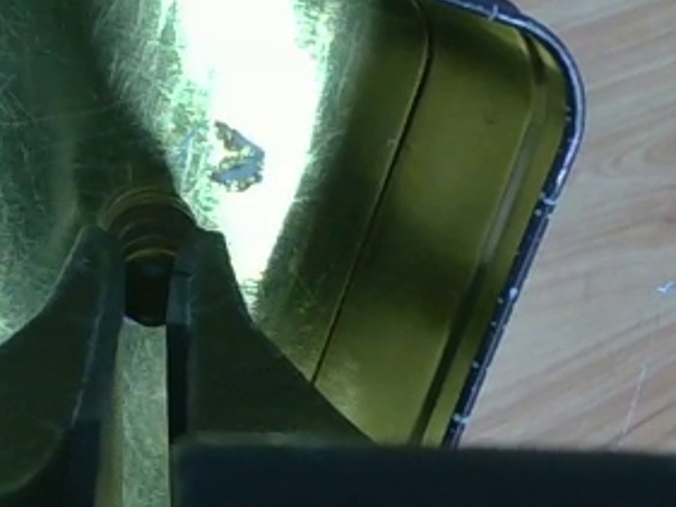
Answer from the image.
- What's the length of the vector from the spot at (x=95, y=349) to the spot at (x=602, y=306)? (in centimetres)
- The estimated distance from the spot at (x=602, y=306) to the spot at (x=95, y=349) is 12.6 centimeters.
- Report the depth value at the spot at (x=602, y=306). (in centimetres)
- The z-distance from the camera to the spot at (x=602, y=306) is 20.1 centimeters.
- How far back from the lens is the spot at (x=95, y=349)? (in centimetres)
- The camera is separated from the spot at (x=95, y=349) by 9.8 centimeters.
